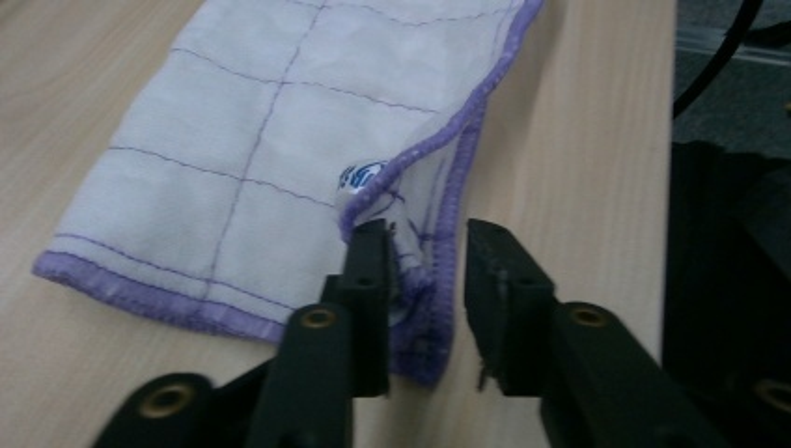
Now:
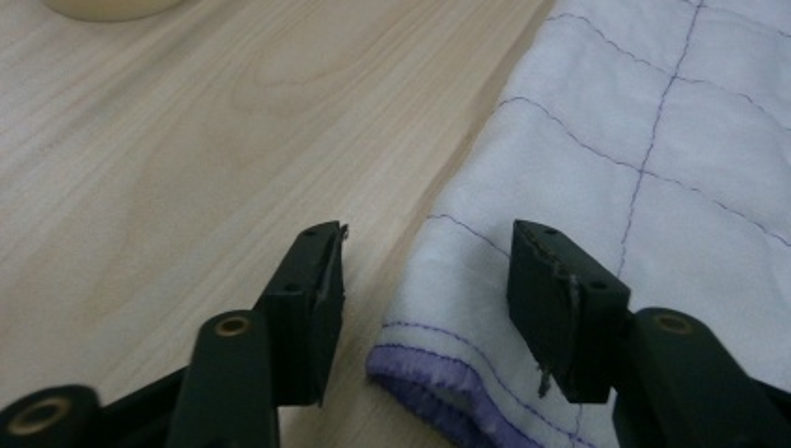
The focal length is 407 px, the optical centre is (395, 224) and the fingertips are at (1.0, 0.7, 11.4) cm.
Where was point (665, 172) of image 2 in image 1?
[296, 78]
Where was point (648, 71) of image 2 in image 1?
[300, 9]
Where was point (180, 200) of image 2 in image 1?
out of view
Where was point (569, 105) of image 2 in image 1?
[218, 46]
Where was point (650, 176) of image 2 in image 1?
[287, 85]
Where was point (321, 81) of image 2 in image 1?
[48, 87]
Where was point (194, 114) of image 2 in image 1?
out of view
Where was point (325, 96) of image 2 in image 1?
[51, 96]
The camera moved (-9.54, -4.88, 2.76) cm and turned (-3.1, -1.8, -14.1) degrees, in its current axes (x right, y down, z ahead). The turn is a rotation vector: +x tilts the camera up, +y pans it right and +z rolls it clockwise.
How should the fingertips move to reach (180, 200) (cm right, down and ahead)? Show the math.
Match in image 1: out of view, so can't triangulate
Depth ~ 11.9 cm
Right of the camera = (x - centre x) * depth / focal length = (180 - 395) * 11.9 / 407 = -6.3 cm
Down from the camera = (y - centre y) * depth / focal length = (200 - 224) * 11.9 / 407 = -0.7 cm
Offset = (right, down, depth) - fingertips = (-6.3, -0.7, 11.9) - (1.0, 0.7, 11.4) = (-7.3, -1.4, 0.5) cm
Between the fingers? no
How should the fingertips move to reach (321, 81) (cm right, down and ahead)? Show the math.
Match in image 1: (48, 87)
Lens distortion: small
With the camera's turn undone = (48, 87) rotated by (3.1, 1.8, 14.1) degrees = (107, -14)
Shift in x = 107 - 321 = -214 px
Pixels from centre = 107 - 395 = -288 px
Depth = (focal length * move right - pixels from centre * move ahead) / shift = (407 * (-9.54) - (-288) * 2.76) / (-214) = (-3882.78 - (-794.88)) / (-214) = -3087.9 / (-214) = 14.4 cm
Right of the camera = (x - centre x) * depth / focal length = (321 - 395) * 14.4 / 407 = -2.6 cm
Down from the camera = (y - centre y) * depth / focal length = (81 - 224) * 14.4 / 407 = -5.1 cm
Offset = (right, down, depth) - fingertips = (-2.6, -5.1, 14.4) - (1.0, 0.7, 11.4) = (-3.6, -5.8, 3.0) cm
Between the fingers? no
